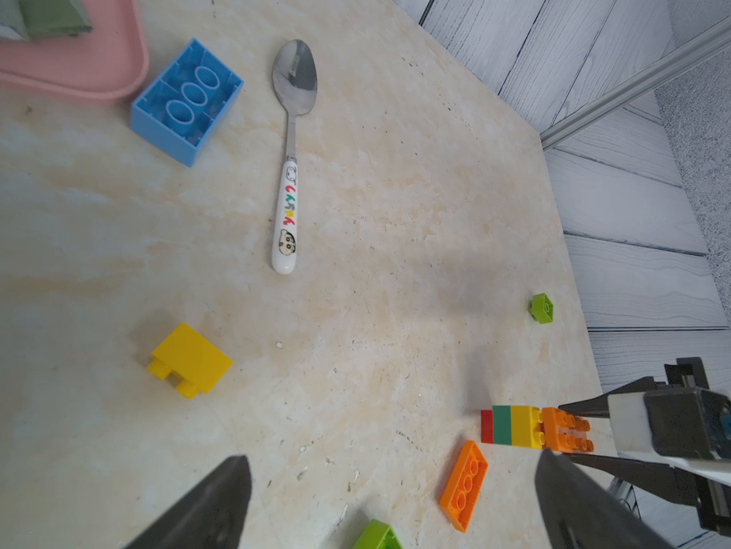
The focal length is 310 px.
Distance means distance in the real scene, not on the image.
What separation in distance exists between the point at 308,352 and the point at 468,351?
201 mm

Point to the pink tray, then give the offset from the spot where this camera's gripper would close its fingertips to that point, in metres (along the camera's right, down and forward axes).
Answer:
(80, 81), offset (-0.152, -0.147, 0.082)

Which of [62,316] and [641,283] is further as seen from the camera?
[641,283]

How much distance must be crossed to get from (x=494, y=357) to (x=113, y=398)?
357 mm

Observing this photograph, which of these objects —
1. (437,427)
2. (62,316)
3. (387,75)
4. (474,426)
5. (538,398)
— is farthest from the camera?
(538,398)

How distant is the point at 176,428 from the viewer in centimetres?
16.0

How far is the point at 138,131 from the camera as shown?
18.3 cm

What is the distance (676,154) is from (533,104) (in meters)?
0.29

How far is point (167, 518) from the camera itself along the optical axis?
69 mm

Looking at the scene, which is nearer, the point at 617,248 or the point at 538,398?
the point at 538,398

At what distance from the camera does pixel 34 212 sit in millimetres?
152

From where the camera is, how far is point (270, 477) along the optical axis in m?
0.18

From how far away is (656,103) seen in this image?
60.6cm

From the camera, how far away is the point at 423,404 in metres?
0.27

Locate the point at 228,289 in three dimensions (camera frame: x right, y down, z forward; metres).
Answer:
(-0.083, 0.009, 0.195)

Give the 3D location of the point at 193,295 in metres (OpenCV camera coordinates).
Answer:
(-0.097, 0.012, 0.182)

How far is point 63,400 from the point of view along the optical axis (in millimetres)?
140

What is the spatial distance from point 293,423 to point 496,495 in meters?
0.25
